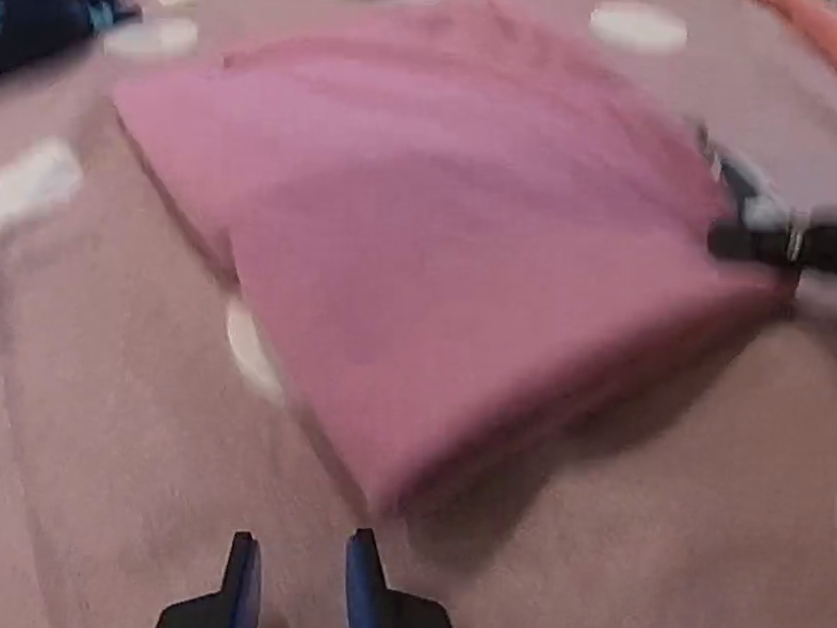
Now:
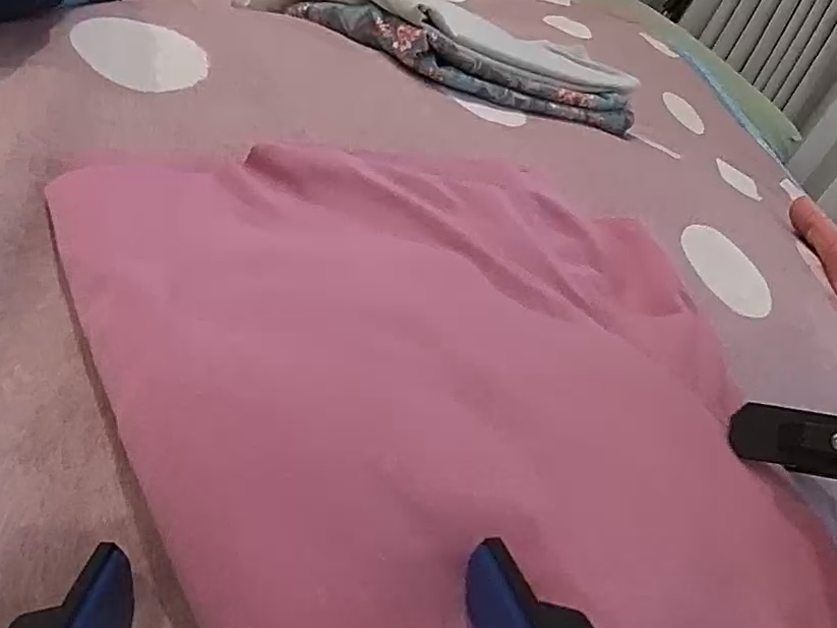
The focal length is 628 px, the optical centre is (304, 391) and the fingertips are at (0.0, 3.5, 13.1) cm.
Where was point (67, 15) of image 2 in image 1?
[101, 35]
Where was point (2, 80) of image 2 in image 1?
[69, 76]
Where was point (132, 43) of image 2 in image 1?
[145, 33]
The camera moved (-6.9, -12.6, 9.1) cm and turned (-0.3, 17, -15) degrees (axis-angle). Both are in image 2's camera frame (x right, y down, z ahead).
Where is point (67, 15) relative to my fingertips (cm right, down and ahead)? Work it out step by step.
Match in image 1: (101, 35)
Lens distortion: too large to triangulate
Depth by eye ≈ 24.4 cm
Right of the camera ≈ -11.3 cm
Down from the camera ≈ -17.9 cm
Offset = (right, down, depth) − fingertips = (-11.3, -17.9, 24.4) − (0.0, 3.5, 13.1) = (-11.3, -21.4, 11.3) cm
If I closed now, would that point be between the fingertips? no
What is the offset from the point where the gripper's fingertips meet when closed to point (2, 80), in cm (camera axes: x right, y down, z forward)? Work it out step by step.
Match in image 1: (69, 76)
Lens distortion: too large to triangulate
Depth by eye ≈ 20.0 cm
Right of the camera ≈ -11.6 cm
Down from the camera ≈ -12.0 cm
Offset = (right, down, depth) − fingertips = (-11.6, -12.0, 20.0) − (0.0, 3.5, 13.1) = (-11.6, -15.5, 6.9) cm
If I closed now, would that point be between the fingertips? no
